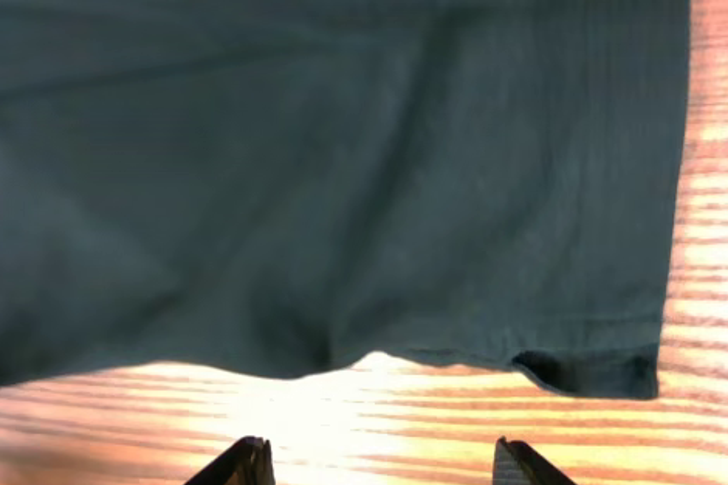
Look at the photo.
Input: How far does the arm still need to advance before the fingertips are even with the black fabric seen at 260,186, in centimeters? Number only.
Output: 8
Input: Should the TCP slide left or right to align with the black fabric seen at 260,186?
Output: left
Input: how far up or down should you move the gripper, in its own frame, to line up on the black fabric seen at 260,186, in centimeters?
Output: 3 up
